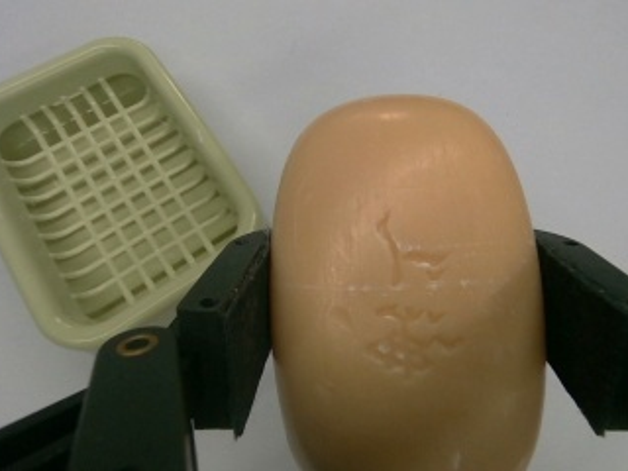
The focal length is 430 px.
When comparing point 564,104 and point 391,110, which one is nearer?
point 391,110

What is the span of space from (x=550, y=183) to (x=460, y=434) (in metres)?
0.165

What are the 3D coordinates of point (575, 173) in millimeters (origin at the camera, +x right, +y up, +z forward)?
(129, 31, 198)

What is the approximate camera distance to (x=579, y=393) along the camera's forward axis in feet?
0.237

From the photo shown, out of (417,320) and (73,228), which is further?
(73,228)

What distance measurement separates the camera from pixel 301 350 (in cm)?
7.9

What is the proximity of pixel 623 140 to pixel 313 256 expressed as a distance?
20.9cm

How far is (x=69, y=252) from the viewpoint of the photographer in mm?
180

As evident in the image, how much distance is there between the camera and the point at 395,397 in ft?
0.237

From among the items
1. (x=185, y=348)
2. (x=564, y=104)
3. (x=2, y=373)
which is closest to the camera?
(x=185, y=348)

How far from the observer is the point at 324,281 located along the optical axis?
7.7 centimetres

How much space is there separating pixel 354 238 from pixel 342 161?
16mm

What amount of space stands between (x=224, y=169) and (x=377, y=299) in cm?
11.2

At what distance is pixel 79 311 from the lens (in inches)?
6.54

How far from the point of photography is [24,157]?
19.6cm

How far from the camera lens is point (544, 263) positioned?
0.270 ft

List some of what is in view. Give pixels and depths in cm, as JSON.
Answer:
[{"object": "soap bar", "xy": [407, 285], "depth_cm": 7.4}]

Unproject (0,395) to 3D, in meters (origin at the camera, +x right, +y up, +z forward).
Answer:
(-0.120, -0.062, 0.175)
